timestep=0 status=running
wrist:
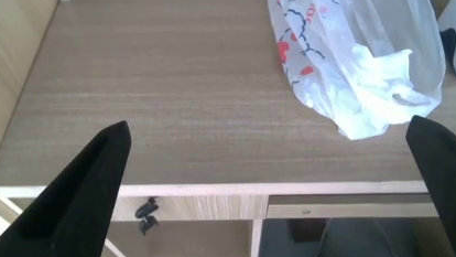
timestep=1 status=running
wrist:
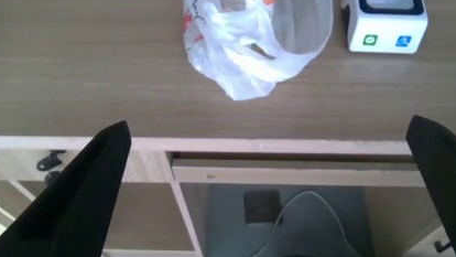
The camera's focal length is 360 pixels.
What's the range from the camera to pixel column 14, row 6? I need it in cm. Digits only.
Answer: 59.6
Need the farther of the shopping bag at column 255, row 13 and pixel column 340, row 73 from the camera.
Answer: pixel column 340, row 73
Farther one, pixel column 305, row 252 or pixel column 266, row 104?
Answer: pixel column 305, row 252
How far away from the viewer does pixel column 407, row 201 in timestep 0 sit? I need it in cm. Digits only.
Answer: 49.2
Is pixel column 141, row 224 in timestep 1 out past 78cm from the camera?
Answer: yep
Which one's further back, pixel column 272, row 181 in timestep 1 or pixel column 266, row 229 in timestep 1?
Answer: pixel column 266, row 229 in timestep 1
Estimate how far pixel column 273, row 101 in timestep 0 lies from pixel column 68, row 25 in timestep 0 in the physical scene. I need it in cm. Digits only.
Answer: 33.6
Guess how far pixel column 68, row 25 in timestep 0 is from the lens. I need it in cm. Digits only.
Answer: 56.1
